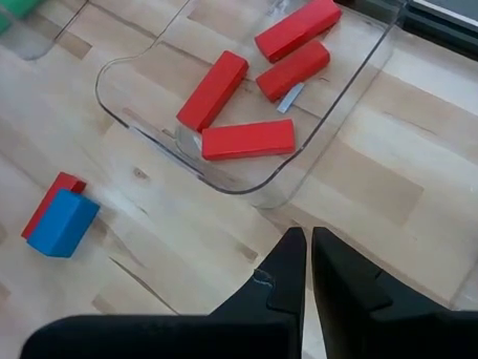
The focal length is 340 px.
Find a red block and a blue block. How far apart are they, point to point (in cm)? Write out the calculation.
Red block: at (210, 98), depth ~ 34.6 cm
Blue block: at (69, 214), depth ~ 32.4 cm
Offset across the image ~ 17.5 cm
Depth offset = 34.6 - 32.4 = 2.2 cm
Distance = sqrt(offset across the image**2 + depth offset**2) = sqrt(17.5**2 + 2.2**2) = 17.6 cm
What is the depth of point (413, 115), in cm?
32.6
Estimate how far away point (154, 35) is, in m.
0.404
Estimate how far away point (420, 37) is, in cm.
34.7
